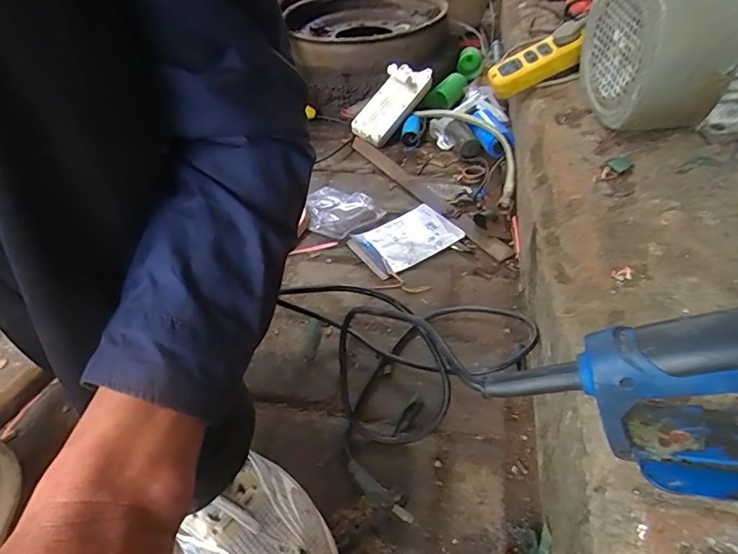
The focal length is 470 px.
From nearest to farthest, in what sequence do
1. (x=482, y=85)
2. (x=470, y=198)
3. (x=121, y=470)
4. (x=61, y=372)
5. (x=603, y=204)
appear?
(x=121, y=470) → (x=61, y=372) → (x=603, y=204) → (x=470, y=198) → (x=482, y=85)

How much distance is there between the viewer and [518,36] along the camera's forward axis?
1.08 meters

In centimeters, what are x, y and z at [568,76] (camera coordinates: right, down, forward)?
(30.2, -30.3, 71.4)

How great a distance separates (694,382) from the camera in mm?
238

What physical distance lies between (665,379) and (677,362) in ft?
0.04

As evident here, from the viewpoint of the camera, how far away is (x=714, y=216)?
456 mm

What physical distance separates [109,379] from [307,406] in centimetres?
34.0

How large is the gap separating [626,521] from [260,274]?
26.0 centimetres

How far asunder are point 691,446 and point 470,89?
0.95 metres

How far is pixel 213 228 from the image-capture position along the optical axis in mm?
247

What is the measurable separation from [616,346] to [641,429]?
0.244 feet

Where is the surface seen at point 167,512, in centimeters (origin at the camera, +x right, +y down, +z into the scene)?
(-8.8, 10.3, 20.7)

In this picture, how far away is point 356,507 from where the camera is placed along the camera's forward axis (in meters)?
0.44

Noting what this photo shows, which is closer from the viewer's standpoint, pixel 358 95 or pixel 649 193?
pixel 649 193

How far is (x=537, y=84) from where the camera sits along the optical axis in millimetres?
759

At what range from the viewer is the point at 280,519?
0.39m

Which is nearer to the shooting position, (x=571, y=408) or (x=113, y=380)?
(x=113, y=380)

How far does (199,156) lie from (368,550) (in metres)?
0.36

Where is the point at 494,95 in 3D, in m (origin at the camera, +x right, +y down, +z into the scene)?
(0.268, -0.387, 1.006)

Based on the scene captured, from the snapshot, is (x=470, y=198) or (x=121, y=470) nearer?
(x=121, y=470)

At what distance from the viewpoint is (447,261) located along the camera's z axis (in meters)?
0.69

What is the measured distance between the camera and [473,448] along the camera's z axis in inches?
18.93

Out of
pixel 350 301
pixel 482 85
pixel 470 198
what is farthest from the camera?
pixel 482 85
